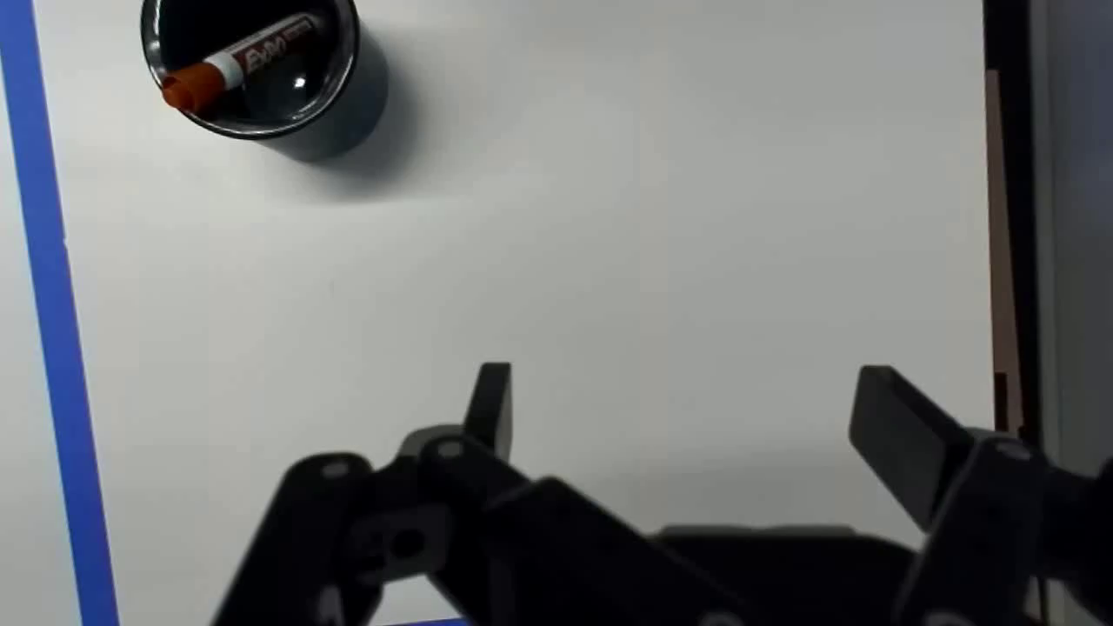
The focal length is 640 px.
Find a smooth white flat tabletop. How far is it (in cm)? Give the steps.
Position in the image: (609, 244)
Edges: (78, 314), (986, 291)
Size in the image = sqrt((986 - 78)**2 + (314 - 291)**2) = 908 px
Physical size ~ 59.9 cm
Depth = focal length * physical size / size in the image = 640 * 59.9 / 908 = 42.2 cm
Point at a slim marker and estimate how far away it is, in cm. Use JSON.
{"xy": [260, 52], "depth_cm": 33.4}
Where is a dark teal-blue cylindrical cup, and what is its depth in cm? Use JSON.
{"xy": [352, 123], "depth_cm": 36.2}
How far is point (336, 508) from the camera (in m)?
0.10
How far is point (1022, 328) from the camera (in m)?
1.28
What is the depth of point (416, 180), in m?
0.41
